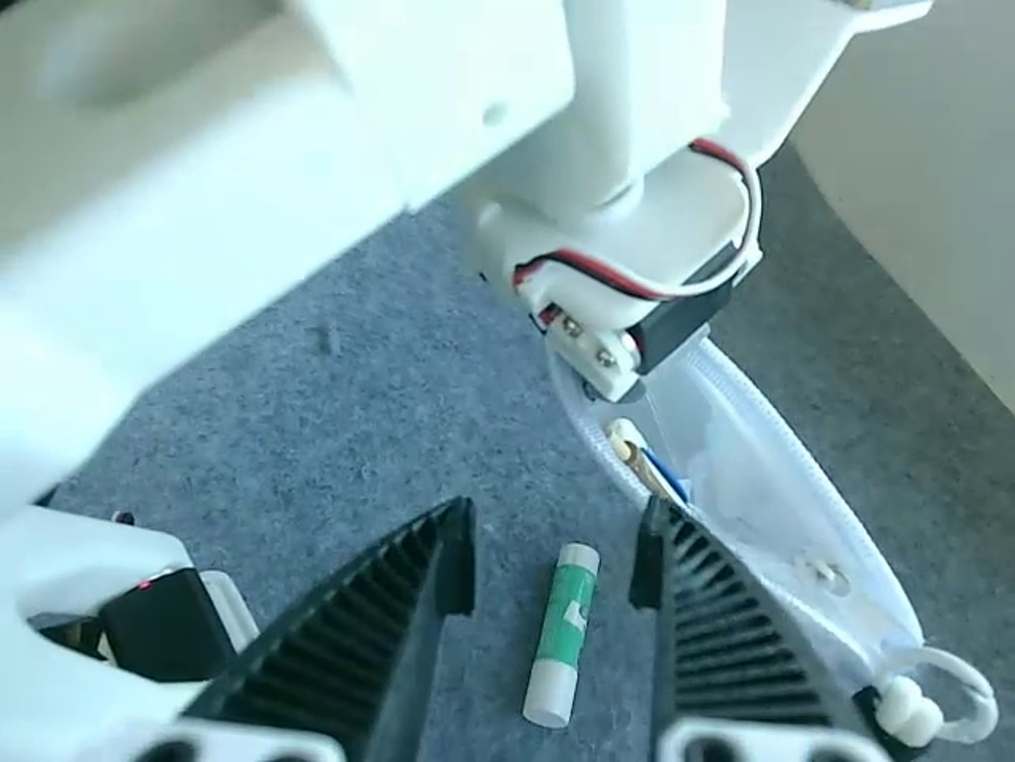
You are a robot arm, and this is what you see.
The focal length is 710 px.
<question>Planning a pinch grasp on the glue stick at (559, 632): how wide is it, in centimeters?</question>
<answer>1.9 centimeters</answer>
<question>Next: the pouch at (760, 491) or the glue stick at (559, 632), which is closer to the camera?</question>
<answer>the pouch</answer>
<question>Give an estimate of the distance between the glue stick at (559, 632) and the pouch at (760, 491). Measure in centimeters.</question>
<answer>16.3 centimeters</answer>
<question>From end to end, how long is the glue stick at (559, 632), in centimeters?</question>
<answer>8.2 centimeters</answer>
